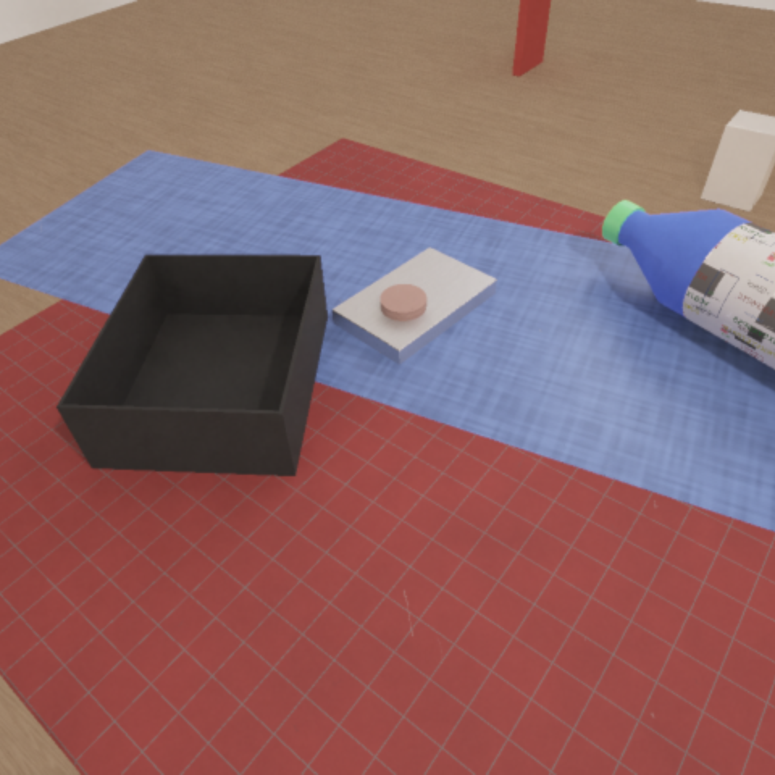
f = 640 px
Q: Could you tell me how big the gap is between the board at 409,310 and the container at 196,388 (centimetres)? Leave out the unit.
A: 0.5
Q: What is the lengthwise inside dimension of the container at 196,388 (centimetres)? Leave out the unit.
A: 14.0
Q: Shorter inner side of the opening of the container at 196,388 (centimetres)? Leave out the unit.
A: 11.8
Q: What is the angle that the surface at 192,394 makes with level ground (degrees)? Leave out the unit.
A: 0
